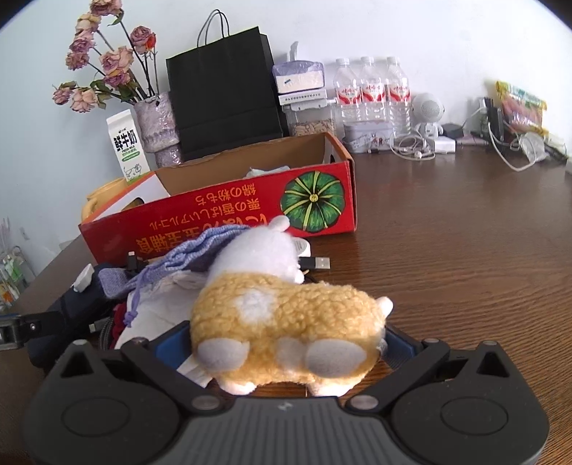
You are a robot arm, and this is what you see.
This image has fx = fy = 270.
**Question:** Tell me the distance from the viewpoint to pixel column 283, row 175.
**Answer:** Looks like 233 mm.

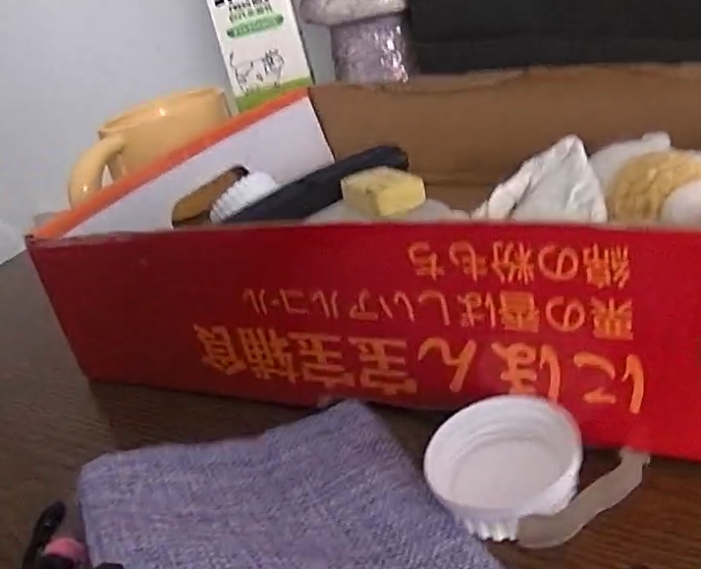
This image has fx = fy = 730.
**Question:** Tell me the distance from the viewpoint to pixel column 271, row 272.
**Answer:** Looks like 224 mm.

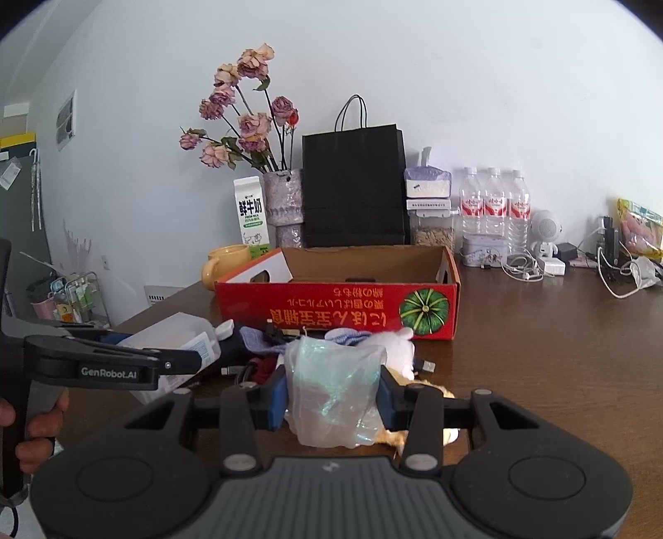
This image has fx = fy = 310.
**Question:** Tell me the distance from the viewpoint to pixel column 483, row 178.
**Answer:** Looks like 663 mm.

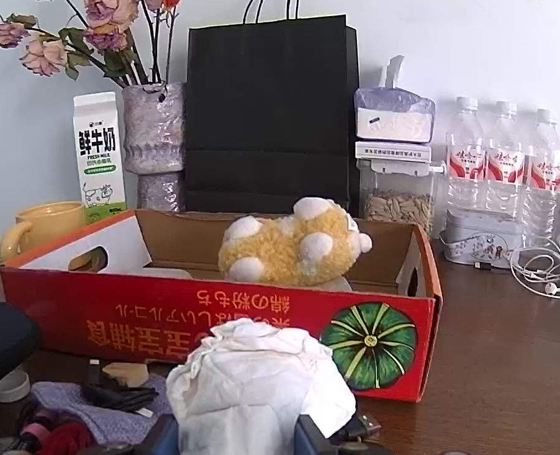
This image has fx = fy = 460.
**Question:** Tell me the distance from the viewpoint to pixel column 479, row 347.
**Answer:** Looks like 356 mm.

